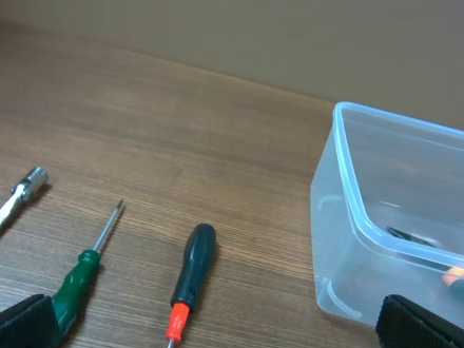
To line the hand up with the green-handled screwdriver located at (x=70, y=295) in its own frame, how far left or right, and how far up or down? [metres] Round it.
0.10 metres to the left, 0.09 metres down
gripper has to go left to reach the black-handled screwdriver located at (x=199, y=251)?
Yes
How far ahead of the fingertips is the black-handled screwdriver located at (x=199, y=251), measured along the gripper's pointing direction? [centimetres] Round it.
14 centimetres
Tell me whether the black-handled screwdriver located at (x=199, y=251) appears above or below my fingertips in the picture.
Above
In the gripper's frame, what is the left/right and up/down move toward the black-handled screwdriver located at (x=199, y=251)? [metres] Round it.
0.01 metres to the left, 0.09 metres down
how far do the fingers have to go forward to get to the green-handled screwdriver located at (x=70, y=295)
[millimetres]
97 millimetres
